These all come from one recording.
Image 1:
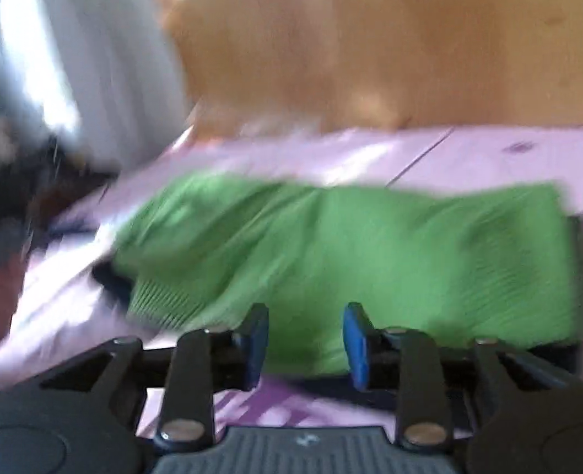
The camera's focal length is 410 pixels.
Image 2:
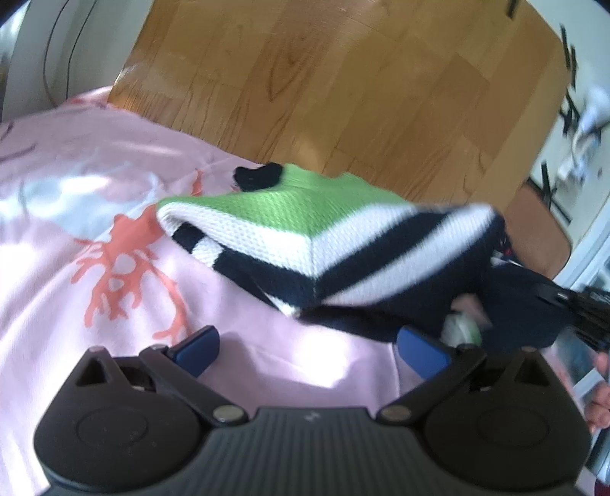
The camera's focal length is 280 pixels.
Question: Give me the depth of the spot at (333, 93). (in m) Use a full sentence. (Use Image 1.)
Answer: The z-distance from the camera to the spot at (333, 93) is 0.660 m.

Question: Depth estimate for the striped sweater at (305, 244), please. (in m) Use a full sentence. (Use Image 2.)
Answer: The striped sweater at (305, 244) appears at a camera distance of 0.164 m.

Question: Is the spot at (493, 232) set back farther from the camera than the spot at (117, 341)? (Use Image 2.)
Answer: Yes

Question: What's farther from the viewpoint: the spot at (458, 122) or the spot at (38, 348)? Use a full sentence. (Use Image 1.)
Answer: Comparing how far the spot at (458, 122) and the spot at (38, 348) are from the camera, the farther is the spot at (458, 122).

